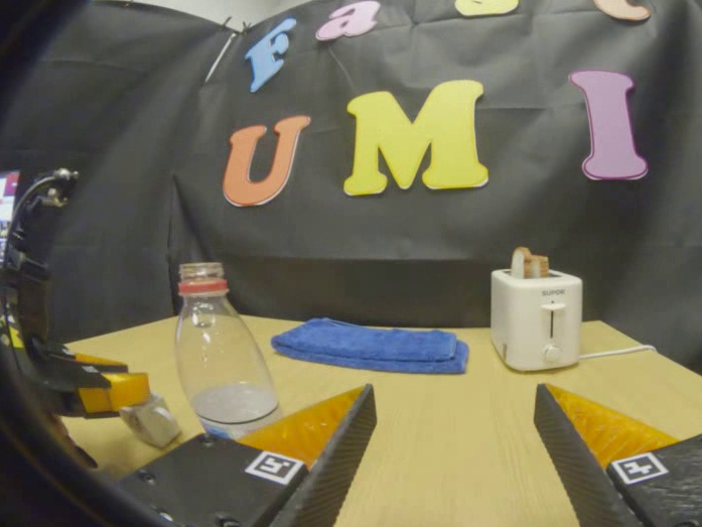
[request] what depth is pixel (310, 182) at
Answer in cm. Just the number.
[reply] 79
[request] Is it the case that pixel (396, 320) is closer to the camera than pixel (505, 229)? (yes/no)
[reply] No.
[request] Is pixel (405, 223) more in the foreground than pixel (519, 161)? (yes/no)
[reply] No.
